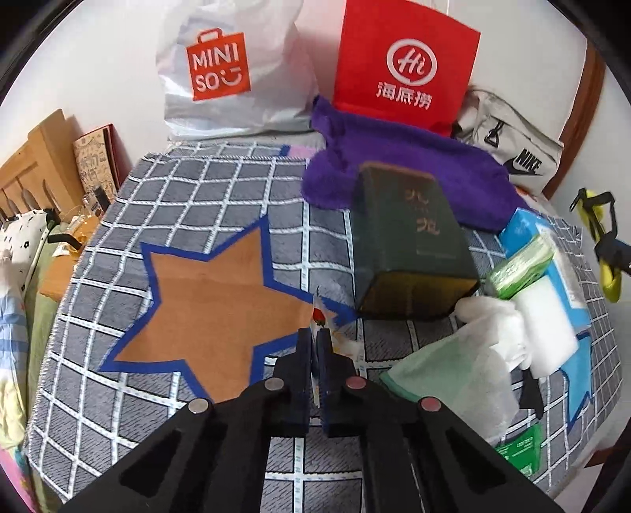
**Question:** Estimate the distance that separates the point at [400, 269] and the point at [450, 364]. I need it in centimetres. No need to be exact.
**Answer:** About 8 cm apart.

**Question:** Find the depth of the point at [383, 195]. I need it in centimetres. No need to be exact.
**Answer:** Approximately 16 cm.

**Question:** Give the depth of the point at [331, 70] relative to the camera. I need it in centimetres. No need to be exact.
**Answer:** The depth is 30 cm.

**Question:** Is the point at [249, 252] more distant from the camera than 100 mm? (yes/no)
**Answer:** yes

